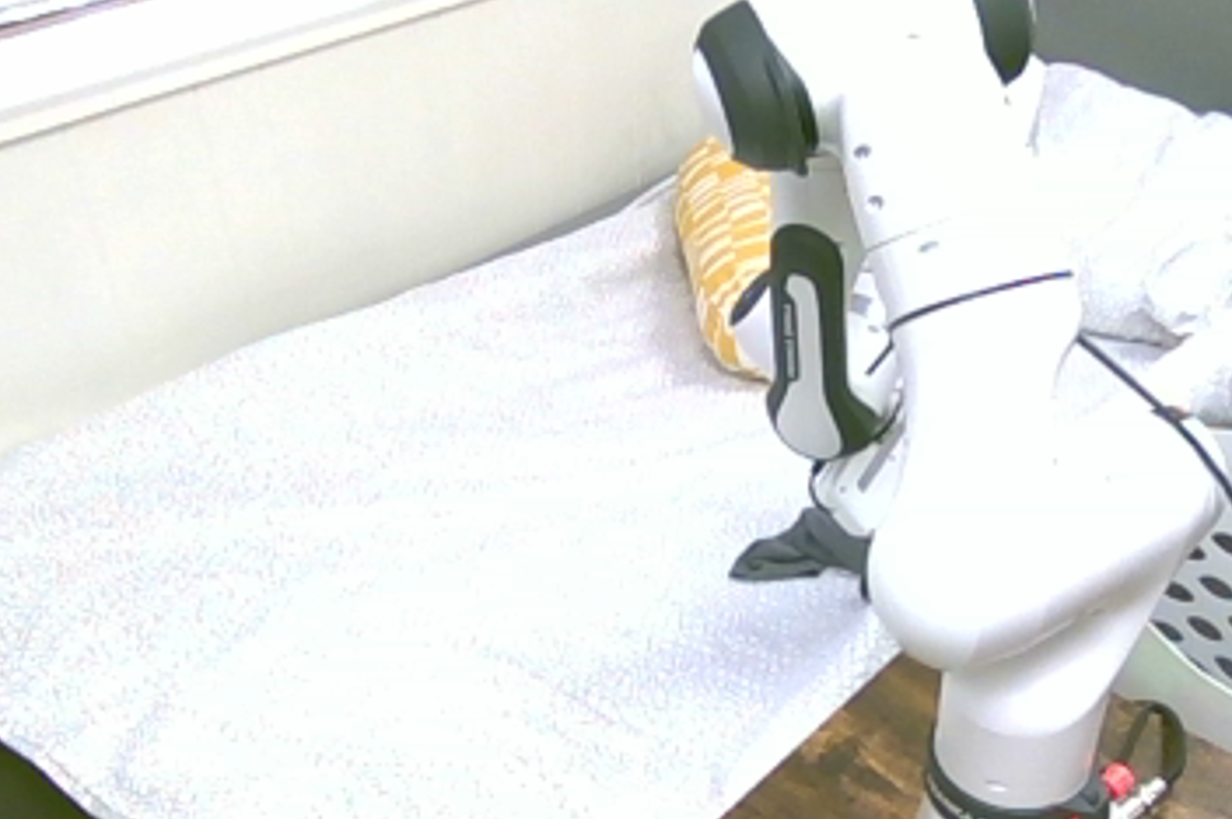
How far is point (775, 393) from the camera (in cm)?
117.7
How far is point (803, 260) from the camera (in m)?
1.04
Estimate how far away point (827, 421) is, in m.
1.17
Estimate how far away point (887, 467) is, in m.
1.36
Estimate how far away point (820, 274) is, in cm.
104.8
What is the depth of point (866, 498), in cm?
135.5
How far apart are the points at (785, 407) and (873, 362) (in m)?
0.09
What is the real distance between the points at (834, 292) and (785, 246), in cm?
5.1
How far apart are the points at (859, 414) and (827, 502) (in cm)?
18.4
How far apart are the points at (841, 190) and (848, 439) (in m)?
0.24
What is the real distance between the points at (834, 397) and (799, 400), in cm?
3.3
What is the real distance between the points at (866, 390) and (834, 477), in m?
0.17
